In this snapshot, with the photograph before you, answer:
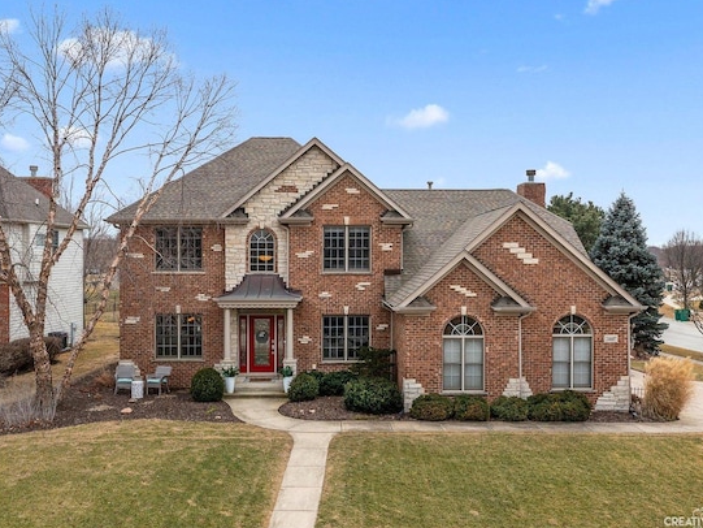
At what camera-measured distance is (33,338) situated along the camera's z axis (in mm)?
15269

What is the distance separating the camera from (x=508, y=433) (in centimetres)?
1423

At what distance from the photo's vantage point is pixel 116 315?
5124cm

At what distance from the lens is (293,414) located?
52.5ft

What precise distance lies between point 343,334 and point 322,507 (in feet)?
32.0

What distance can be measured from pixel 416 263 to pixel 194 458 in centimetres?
1131

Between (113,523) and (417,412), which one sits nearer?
(113,523)

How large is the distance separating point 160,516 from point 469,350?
10079 millimetres

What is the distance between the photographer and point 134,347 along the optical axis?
19.6 m

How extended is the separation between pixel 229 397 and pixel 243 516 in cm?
880

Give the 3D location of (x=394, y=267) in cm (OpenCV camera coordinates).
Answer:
(164, 13, 1977)

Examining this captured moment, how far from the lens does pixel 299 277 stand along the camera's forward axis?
1954 centimetres

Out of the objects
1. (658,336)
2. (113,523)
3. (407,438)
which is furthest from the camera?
(658,336)

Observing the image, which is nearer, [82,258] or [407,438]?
[407,438]

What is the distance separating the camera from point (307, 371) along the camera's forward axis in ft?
63.5

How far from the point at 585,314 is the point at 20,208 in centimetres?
2594

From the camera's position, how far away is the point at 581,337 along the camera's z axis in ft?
54.7

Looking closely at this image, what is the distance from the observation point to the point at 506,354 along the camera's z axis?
53.2 feet

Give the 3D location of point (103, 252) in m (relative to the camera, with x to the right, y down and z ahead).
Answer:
(-22.01, -0.98, 45.57)

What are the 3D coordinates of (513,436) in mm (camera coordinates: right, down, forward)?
(4417, 4685, 14032)

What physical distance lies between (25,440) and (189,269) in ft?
26.9

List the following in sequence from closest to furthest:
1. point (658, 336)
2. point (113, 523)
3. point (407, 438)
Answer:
point (113, 523) → point (407, 438) → point (658, 336)

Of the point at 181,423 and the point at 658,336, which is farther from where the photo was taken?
the point at 658,336
